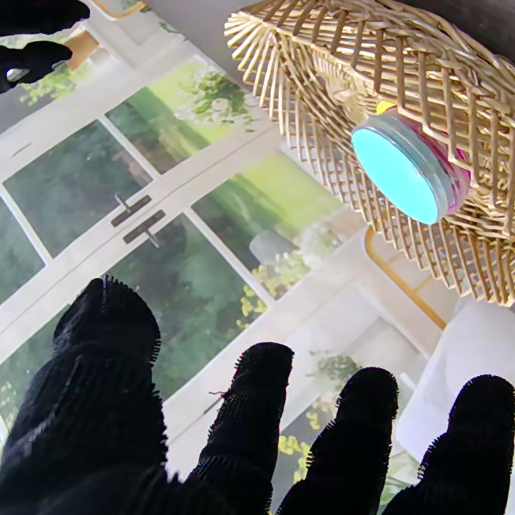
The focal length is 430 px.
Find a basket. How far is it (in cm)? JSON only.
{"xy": [490, 136], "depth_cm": 21.6}
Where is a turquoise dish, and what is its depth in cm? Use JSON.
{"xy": [398, 174], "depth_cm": 29.9}
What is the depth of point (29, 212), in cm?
73.3
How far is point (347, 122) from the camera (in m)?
0.411
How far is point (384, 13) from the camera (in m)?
0.245
